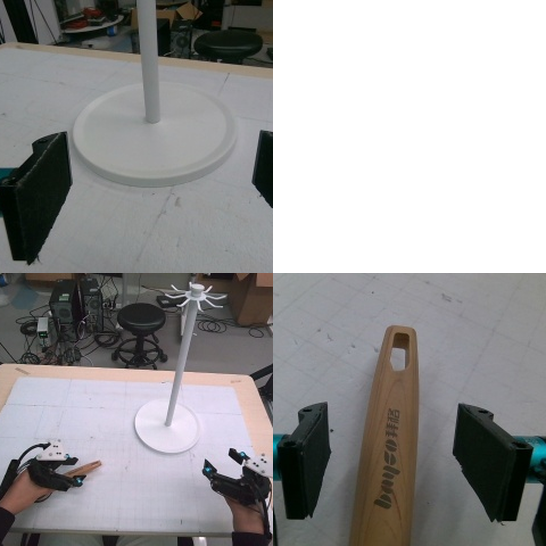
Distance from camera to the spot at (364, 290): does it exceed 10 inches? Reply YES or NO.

NO

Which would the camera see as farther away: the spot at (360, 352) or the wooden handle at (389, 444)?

spot at (360, 352)

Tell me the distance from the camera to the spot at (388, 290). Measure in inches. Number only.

7.0

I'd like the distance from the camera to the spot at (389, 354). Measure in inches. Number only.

4.7

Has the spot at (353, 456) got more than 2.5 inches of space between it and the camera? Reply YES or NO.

YES

